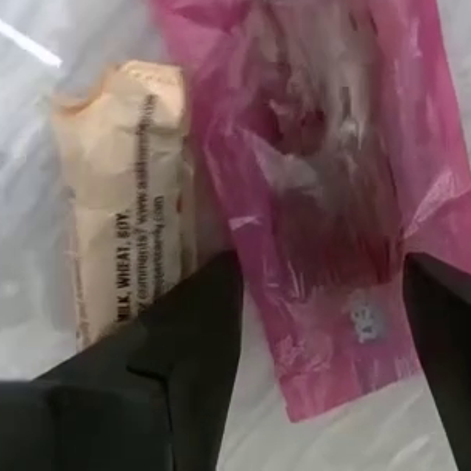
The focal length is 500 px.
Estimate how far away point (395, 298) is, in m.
0.11
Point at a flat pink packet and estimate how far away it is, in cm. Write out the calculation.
Location: (319, 146)
Edge pixels: (208, 169), (454, 94)
Span in pixels = sqrt((454 - 208)**2 + (169 - 94)**2) = 257 px
True span ~ 5.0 cm
Depth = focal length * true span / span in pixels = 500 * 5.0 / 257 = 9.7 cm
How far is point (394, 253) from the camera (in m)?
0.10
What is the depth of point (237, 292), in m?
0.10
